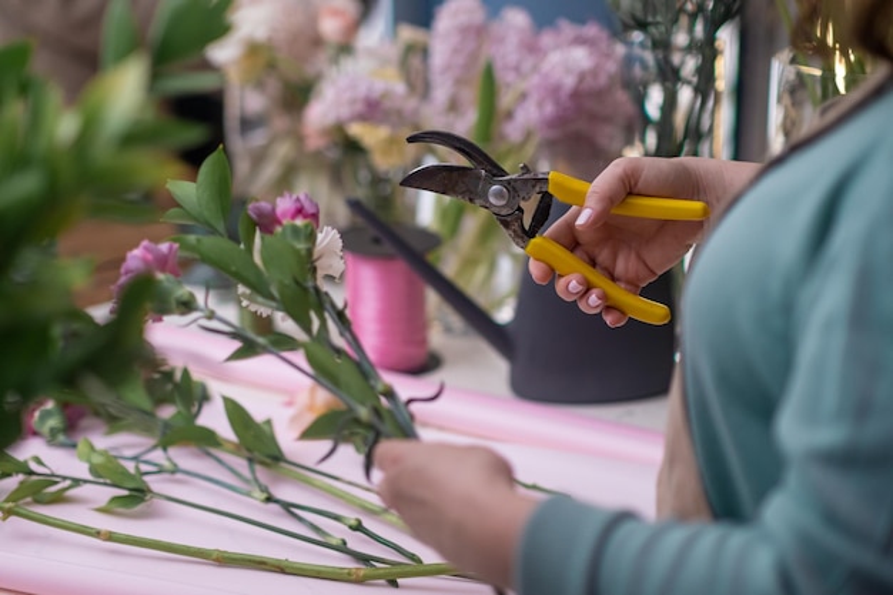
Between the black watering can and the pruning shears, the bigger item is the black watering can.
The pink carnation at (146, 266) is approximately 0.06 meters in width.
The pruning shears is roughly 0.06 meters across.
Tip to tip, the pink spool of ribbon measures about 0.14 meters.
